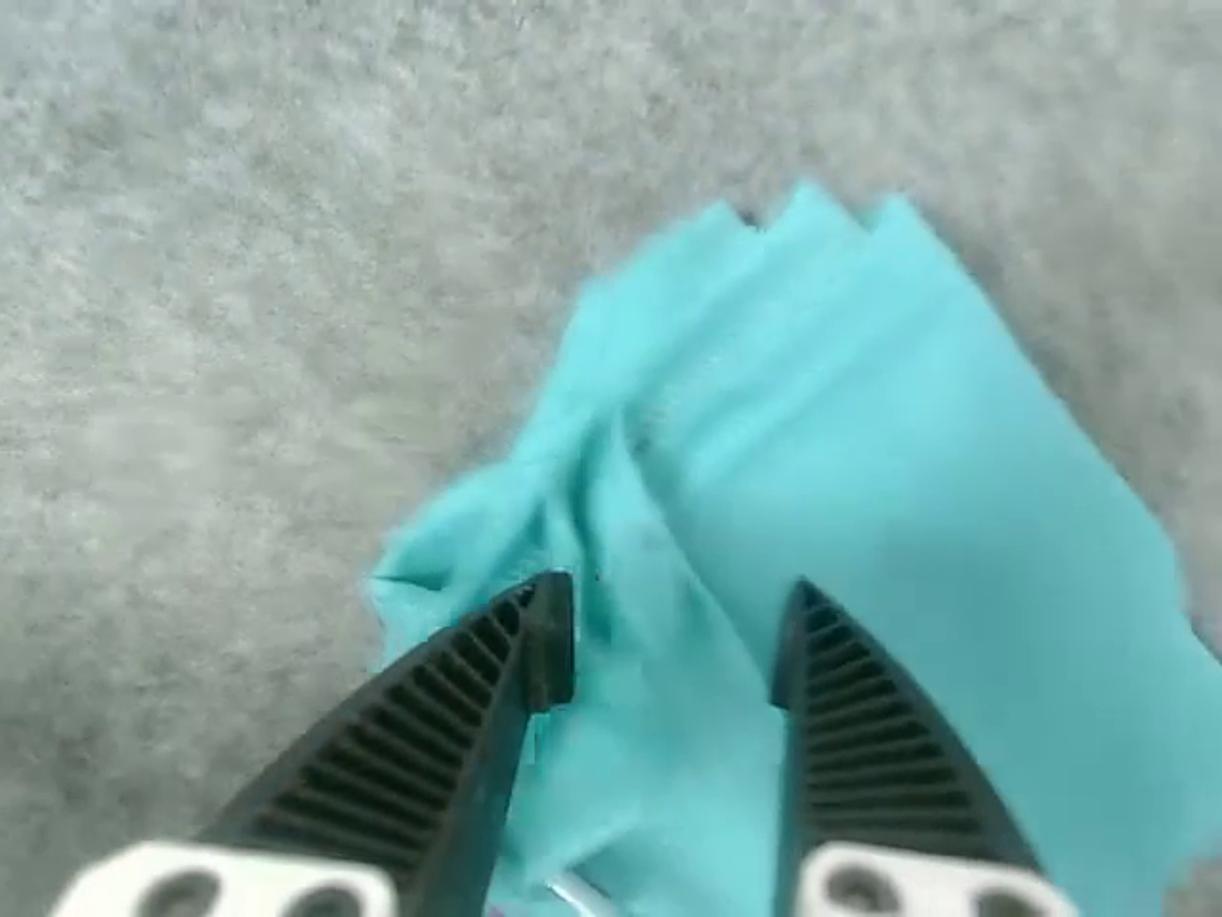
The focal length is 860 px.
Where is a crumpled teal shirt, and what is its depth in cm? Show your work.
Location: (898, 440)
Endpoints: (384, 550), (1173, 550)
Apparent size = 1173 - 384 = 789 px
Physical size: about 14.7 cm
Distance = focal length * physical size / apparent size = 860 * 14.7 / 789 = 16.0 cm
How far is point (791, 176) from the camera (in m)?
0.18
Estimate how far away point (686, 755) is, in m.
0.15
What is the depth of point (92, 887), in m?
0.07
